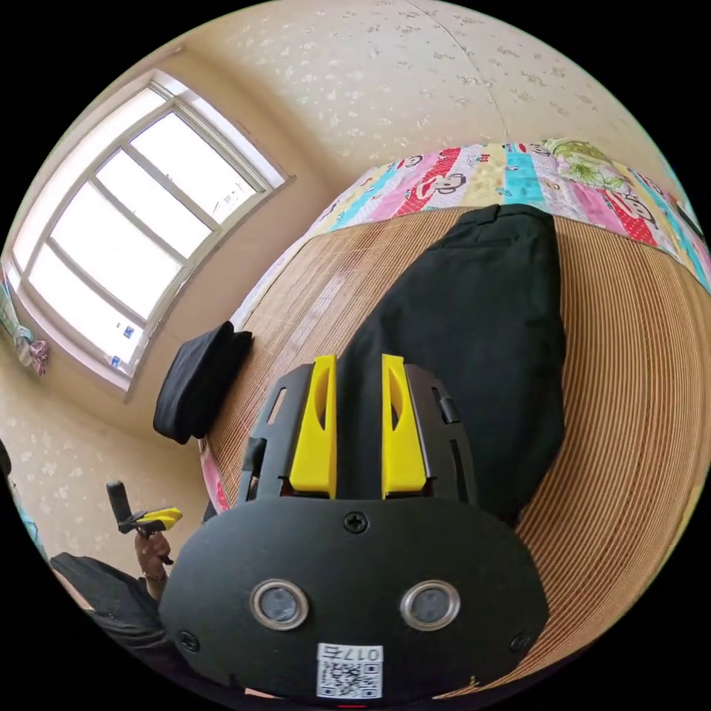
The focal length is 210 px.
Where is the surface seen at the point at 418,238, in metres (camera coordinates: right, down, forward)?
(0.135, -0.277, 0.400)

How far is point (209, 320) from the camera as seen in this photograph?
1.098 meters

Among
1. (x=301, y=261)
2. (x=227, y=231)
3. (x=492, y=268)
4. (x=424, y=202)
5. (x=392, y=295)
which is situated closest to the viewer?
(x=492, y=268)

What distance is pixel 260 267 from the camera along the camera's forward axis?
1.198 meters

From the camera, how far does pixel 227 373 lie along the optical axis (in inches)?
20.99

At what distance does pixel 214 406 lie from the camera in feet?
1.651

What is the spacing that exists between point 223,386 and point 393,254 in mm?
573

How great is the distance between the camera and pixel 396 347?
279 mm

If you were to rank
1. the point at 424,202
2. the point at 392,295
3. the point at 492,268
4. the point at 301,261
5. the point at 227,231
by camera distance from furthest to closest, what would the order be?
the point at 227,231 → the point at 301,261 → the point at 424,202 → the point at 392,295 → the point at 492,268

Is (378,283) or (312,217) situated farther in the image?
(312,217)

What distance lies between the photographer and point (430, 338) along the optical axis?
0.256m

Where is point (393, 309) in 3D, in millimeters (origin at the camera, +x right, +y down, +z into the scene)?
(57, -84, 316)

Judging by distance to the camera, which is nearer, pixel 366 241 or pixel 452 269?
pixel 452 269

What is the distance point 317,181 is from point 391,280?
1471 millimetres

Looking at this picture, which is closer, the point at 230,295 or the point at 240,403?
the point at 240,403

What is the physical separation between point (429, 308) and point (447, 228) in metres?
0.245

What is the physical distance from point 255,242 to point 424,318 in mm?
1338

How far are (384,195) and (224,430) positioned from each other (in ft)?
3.103

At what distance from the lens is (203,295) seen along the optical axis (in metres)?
1.025

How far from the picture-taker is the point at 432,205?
1.443 ft

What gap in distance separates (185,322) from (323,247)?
1006mm

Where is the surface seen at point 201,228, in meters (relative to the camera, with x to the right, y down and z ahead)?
(-1.032, -0.893, 0.963)

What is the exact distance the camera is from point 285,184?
1054 millimetres
